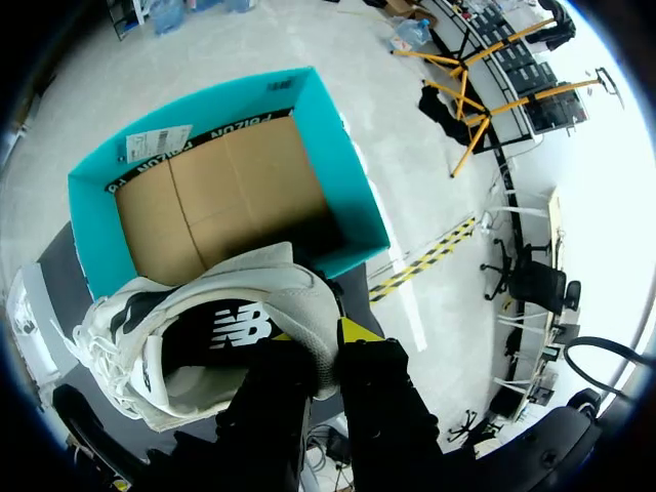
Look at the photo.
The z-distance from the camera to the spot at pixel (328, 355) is 8 cm.
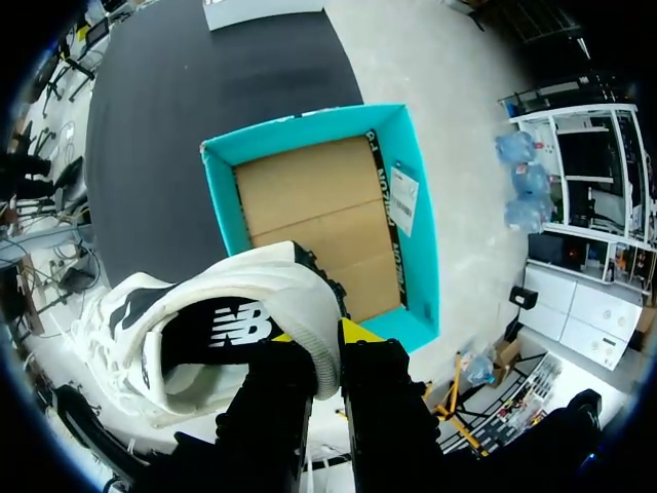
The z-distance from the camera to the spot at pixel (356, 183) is 42 cm.
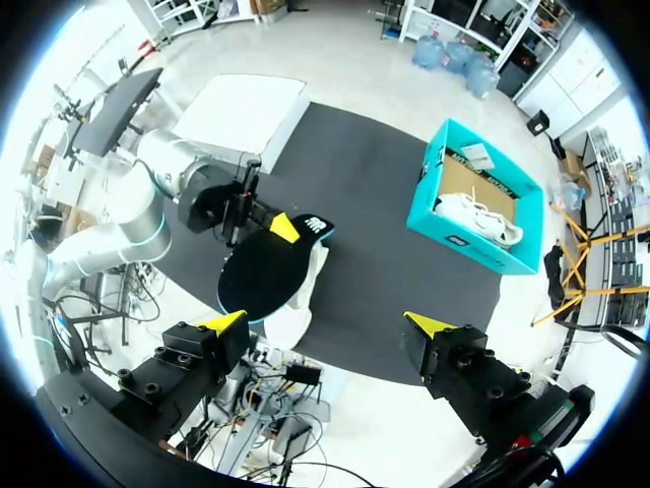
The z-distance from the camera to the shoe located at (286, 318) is 44 cm.
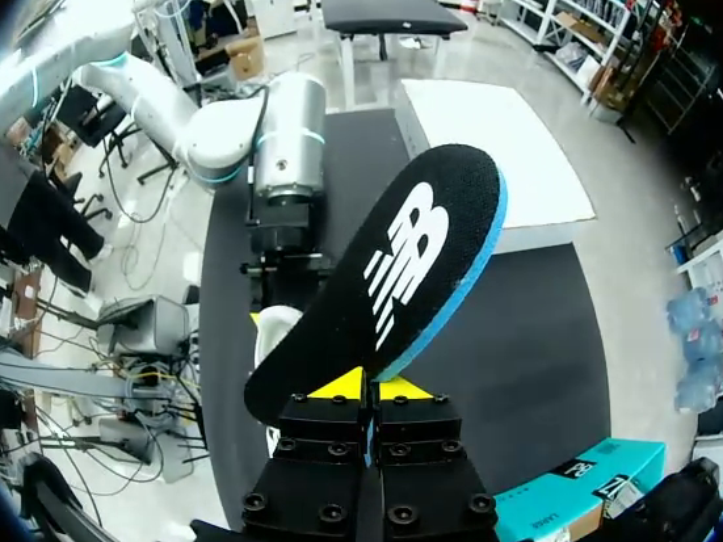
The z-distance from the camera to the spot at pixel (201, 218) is 138 cm.
